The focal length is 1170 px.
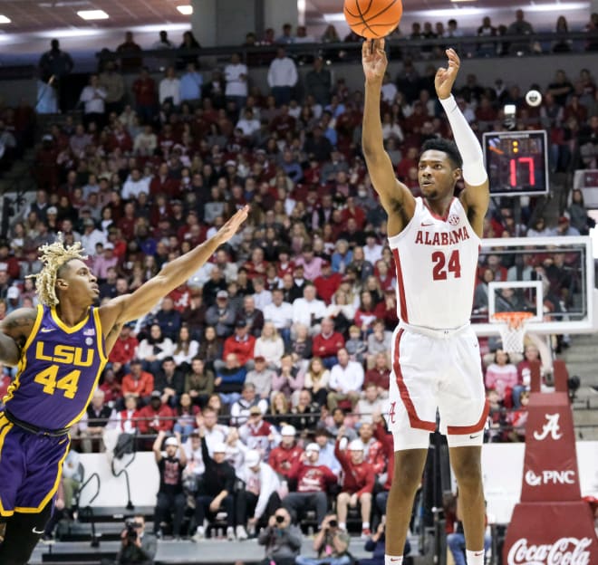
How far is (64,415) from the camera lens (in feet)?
22.0

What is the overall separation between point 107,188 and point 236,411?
718cm

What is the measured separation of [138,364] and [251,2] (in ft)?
37.8

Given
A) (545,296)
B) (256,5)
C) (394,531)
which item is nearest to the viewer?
(394,531)

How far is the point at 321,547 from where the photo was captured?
1338 cm

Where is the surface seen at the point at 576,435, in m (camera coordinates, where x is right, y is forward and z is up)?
(3.74, 15.75, -2.06)

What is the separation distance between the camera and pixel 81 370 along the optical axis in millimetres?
6719

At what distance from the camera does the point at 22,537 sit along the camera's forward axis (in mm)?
6562

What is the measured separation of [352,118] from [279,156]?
1.52 metres

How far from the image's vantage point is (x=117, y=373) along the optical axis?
1675cm

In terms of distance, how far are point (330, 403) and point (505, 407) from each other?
226 cm

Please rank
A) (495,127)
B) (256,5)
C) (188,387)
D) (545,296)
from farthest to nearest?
(256,5) > (495,127) > (188,387) > (545,296)

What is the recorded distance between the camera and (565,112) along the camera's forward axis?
2091cm

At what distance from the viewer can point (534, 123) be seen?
20406 millimetres

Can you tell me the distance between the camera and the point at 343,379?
15.5 meters

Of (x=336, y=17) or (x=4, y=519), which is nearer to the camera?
(x=4, y=519)

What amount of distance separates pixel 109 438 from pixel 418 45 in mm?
11325

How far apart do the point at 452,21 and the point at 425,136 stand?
417 centimetres

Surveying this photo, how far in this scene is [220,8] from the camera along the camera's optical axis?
83.3 feet

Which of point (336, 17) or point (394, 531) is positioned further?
point (336, 17)

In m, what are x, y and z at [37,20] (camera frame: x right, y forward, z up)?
(-6.40, 28.64, 6.42)

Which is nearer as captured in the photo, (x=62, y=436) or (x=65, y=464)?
(x=62, y=436)

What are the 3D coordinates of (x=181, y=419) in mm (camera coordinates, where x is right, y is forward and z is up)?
(-1533, 15289, -1794)
